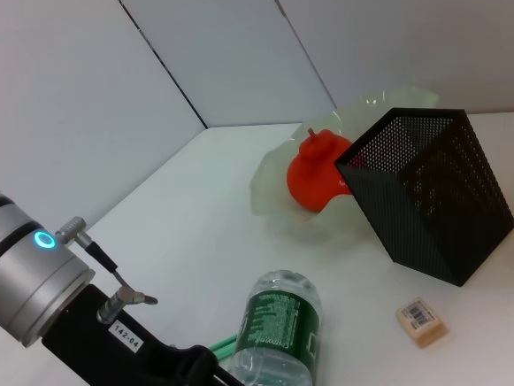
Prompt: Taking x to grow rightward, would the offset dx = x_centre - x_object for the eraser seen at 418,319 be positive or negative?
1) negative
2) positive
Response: 1

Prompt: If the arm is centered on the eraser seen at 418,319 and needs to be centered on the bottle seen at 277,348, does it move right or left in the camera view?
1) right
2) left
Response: 2

